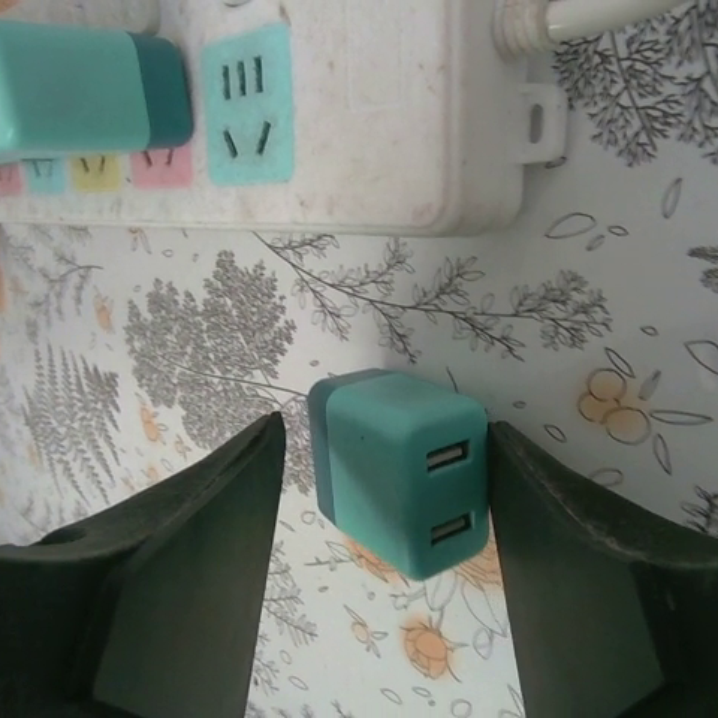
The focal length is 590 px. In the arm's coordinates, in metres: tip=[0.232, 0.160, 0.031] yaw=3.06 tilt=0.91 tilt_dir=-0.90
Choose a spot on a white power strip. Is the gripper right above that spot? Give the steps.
White power strip: pixel (374, 150)
Where the gripper would land: (383, 432)
Error right in the picture ≈ 0.008 m
Error up in the picture ≈ 0.067 m
Picture right, in the arm's axes = (cos(yaw), sin(yaw)) = (cos(3.06), sin(3.06)) = (-0.997, 0.082)
Picture up, in the arm's axes = (-sin(yaw), cos(yaw)) = (-0.082, -0.997)
Move = error right × picture right + error up × picture up = 0.008 × (-0.997, 0.082) + 0.067 × (-0.082, -0.997) = (-0.013, -0.066) m
Target = tip + move = (0.232, 0.160) + (-0.013, -0.066) = (0.219, 0.094) m
Distance to move = √((-0.013)² + (-0.066)²) = 0.067 m
Lined up (within 0.02 m)? 0.067 ≥ 0.02, so no
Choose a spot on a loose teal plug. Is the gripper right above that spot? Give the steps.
Loose teal plug: pixel (403, 471)
Where the gripper would land: (383, 432)
Error right in the picture ≈ 0.021 m
Error up in the picture ≈ 0.002 m
Picture right, in the arm's axes = (cos(yaw), sin(yaw)) = (cos(3.06), sin(3.06)) = (-0.997, 0.082)
Picture up, in the arm's axes = (-sin(yaw), cos(yaw)) = (-0.082, -0.997)
Move = error right × picture right + error up × picture up = 0.021 × (-0.997, 0.082) + 0.002 × (-0.082, -0.997) = (-0.021, 0.000) m
Target = tip + move = (0.232, 0.160) + (-0.021, 0.000) = (0.211, 0.160) m
Distance to move = √((-0.021)² + 0.000²) = 0.021 m
Lined up (within 0.02 m)? 0.021 ≥ 0.02, so no
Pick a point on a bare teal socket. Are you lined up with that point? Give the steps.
Bare teal socket: pixel (246, 105)
Where the gripper would land: (383, 432)
Error right in the picture ≈ -0.033 m
Error up in the picture ≈ 0.080 m
Picture right, in the arm's axes = (cos(yaw), sin(yaw)) = (cos(3.06), sin(3.06)) = (-0.997, 0.082)
Picture up, in the arm's axes = (-sin(yaw), cos(yaw)) = (-0.082, -0.997)
Move = error right × picture right + error up × picture up = -0.033 × (-0.997, 0.082) + 0.080 × (-0.082, -0.997) = (0.026, -0.082) m
Target = tip + move = (0.232, 0.160) + (0.026, -0.082) = (0.258, 0.078) m
Distance to move = √(0.026² + (-0.082)²) = 0.086 m
Lined up (within 0.02 m)? 0.086 ≥ 0.02, so no
